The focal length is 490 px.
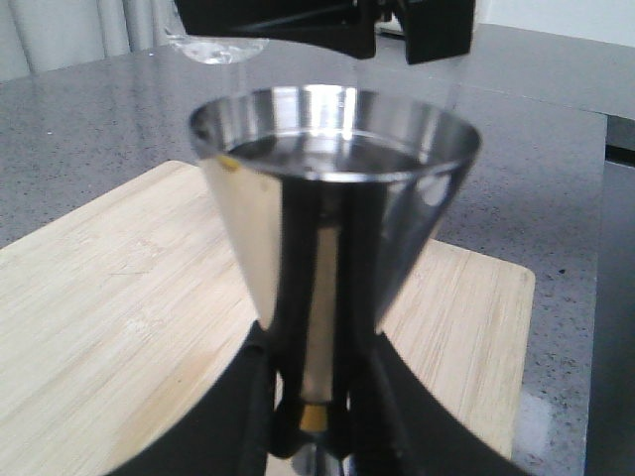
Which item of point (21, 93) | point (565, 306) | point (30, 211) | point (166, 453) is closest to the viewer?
point (166, 453)

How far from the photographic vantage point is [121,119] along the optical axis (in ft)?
1.637

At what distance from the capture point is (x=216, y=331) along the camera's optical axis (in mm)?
237

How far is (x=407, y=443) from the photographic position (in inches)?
2.54

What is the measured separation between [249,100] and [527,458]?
7.81 inches

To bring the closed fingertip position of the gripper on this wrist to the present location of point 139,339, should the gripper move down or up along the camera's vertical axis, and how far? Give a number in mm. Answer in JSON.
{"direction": "down", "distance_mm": 24}

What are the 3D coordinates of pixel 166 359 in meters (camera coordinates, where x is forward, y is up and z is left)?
(0.220, -0.064, 0.068)

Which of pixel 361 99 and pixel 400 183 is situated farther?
pixel 361 99

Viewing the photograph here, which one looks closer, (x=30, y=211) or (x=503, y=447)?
(x=503, y=447)

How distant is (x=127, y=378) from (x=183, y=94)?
435mm

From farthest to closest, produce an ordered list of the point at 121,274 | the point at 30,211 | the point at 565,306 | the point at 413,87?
1. the point at 413,87
2. the point at 30,211
3. the point at 565,306
4. the point at 121,274

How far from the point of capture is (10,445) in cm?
18.1

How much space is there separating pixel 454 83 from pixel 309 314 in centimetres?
69.4

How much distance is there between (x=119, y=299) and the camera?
0.251m

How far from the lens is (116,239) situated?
29.3 centimetres

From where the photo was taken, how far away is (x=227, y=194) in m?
0.072

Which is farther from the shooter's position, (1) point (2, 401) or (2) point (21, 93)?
(2) point (21, 93)

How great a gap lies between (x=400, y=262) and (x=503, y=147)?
484mm

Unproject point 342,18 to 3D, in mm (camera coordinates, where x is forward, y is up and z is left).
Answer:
(179, 73, -9)

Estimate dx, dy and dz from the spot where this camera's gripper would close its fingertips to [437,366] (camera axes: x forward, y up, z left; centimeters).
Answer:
(11.2, -3.6, -5.6)

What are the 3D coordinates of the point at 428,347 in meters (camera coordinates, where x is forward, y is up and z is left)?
(0.238, -0.063, -0.053)

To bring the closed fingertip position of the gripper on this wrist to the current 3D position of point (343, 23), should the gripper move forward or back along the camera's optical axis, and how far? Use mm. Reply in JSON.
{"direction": "forward", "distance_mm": 62}

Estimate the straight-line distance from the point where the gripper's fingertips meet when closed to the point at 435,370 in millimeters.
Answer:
128

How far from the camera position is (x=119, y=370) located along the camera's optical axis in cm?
21.4

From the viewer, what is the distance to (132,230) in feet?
0.992

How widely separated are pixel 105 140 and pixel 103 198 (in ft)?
0.483

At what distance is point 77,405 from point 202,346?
54 mm
